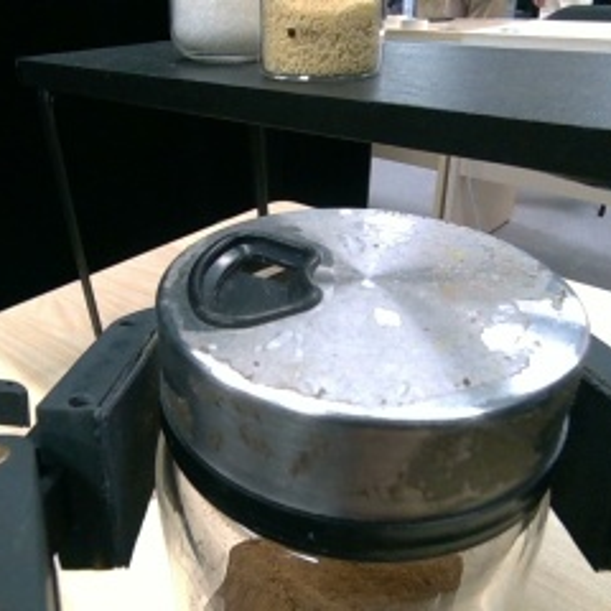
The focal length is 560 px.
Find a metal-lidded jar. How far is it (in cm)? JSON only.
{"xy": [322, 34], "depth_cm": 23.7}
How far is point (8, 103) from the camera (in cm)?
117.1
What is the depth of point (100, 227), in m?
1.371
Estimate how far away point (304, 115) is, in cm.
22.9
